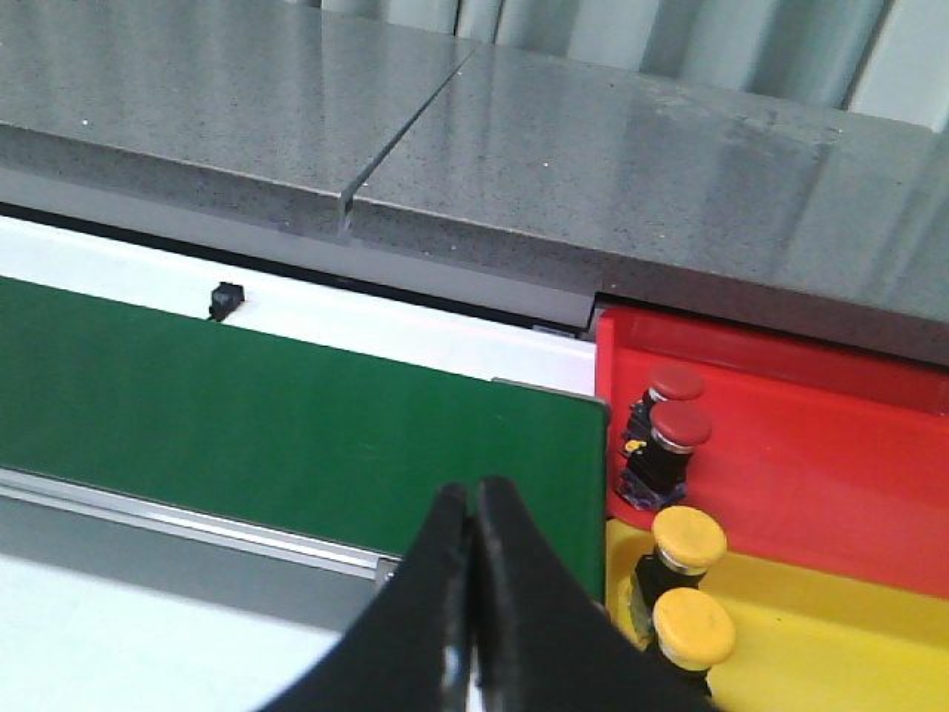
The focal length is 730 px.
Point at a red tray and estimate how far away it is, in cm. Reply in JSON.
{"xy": [822, 473], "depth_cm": 53.8}
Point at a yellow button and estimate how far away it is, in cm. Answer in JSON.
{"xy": [690, 537], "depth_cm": 37.4}
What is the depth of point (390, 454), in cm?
40.6
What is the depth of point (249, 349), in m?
0.46
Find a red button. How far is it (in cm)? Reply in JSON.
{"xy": [679, 422], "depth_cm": 44.6}
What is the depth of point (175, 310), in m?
0.61
